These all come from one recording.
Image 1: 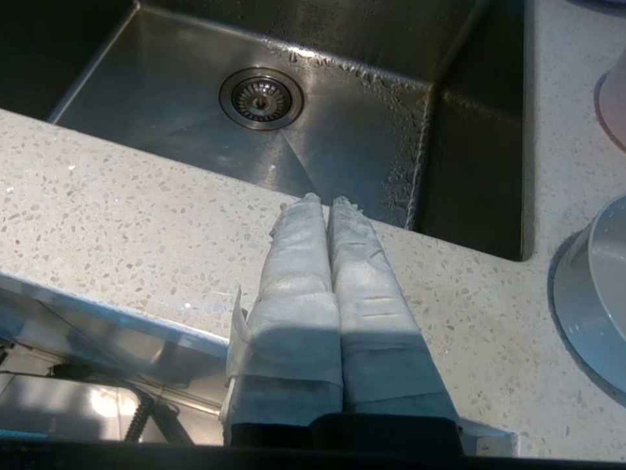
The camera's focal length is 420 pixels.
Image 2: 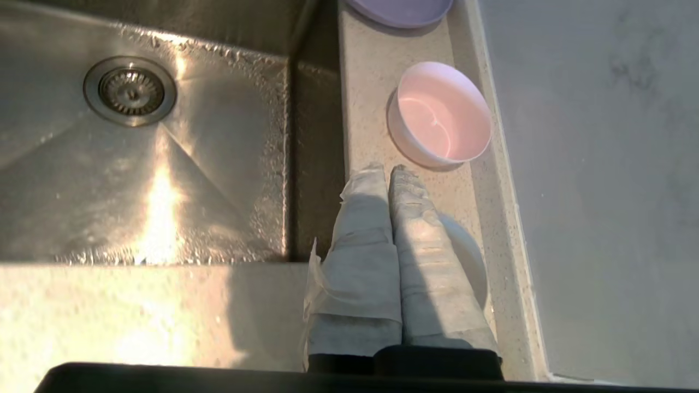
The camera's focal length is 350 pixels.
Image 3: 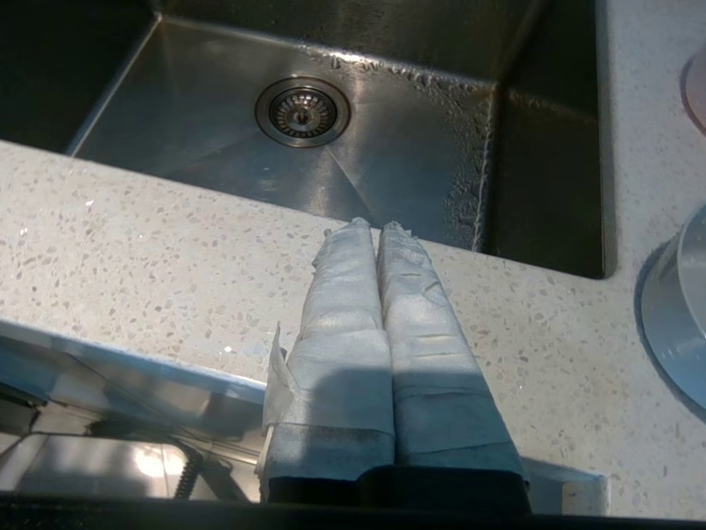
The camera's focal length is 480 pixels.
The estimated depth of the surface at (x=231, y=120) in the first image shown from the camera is 0.56 m.
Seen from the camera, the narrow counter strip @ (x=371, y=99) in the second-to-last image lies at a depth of 0.40 m.
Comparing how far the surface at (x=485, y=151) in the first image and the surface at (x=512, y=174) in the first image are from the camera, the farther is the surface at (x=485, y=151) in the first image.
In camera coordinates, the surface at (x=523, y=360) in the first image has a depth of 0.23 m.
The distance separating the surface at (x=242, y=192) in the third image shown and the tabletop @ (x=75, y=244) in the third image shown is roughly 0.30 m.
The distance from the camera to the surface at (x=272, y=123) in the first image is 0.57 m.
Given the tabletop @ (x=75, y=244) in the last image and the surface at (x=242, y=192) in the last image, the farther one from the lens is the surface at (x=242, y=192) in the last image.
